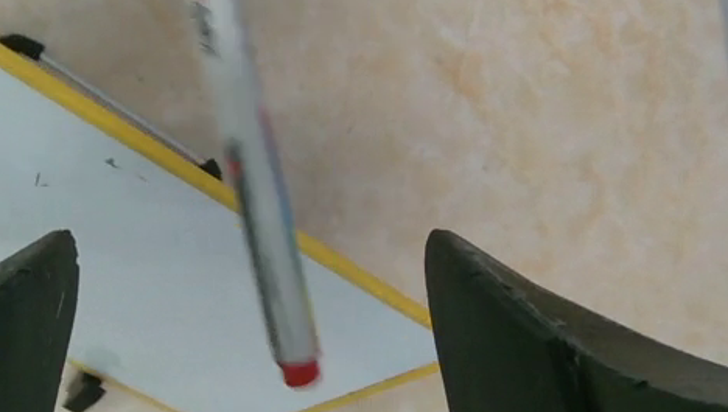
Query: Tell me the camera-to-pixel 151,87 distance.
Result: approx. 40.3 cm
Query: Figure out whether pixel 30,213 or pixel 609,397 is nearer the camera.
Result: pixel 609,397
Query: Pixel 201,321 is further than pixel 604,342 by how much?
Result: approx. 22.4 cm
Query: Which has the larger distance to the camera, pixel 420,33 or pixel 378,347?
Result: pixel 420,33
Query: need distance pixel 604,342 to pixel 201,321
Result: approx. 25.2 cm
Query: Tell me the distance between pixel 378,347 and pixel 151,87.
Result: approx. 21.8 cm
